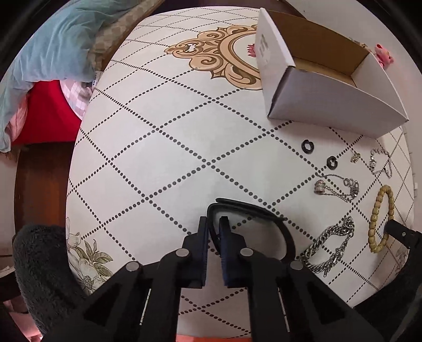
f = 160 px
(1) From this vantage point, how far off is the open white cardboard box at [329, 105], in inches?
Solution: 4.0 inches
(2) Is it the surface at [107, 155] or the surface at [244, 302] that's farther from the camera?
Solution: the surface at [107, 155]
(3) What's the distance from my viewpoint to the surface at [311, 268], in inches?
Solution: 4.6 inches
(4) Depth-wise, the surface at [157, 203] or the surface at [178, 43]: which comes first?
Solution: the surface at [157, 203]
